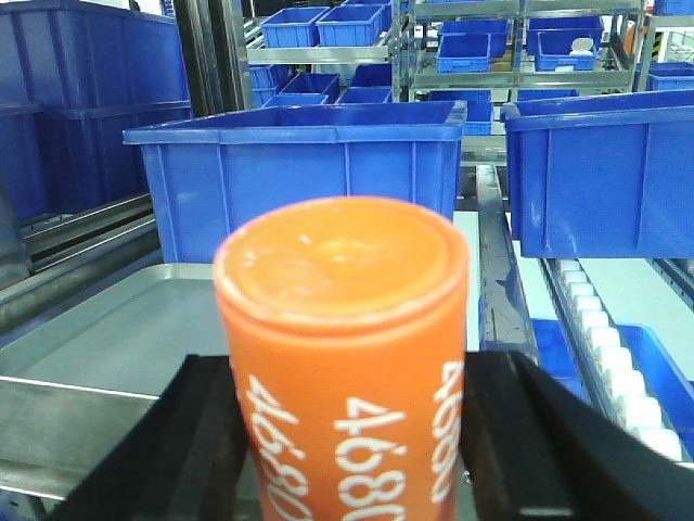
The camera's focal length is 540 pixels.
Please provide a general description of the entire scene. An orange cylindrical object with white digits printed on its side is in the foreground, with dark, blurred shapes on either side of it. Behind it are a grey tray-like surface, metal rails and a row of white rollers. Numerous blue containers stand on the equipment and on metal shelving in the background.
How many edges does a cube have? Twelve edges
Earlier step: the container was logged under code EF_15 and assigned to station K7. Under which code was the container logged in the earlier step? EF_15
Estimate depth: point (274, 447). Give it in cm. Approximately 9.2cm.
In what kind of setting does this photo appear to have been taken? It appears to be an industrial or warehouse-like workspace with storage shelving and conveyor-style equipment.
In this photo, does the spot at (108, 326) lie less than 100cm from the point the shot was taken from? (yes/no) Yes.
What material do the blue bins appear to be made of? Plastic
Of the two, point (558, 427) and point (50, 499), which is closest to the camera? Point (558, 427).
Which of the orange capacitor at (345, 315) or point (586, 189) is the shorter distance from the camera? The orange capacitor at (345, 315).
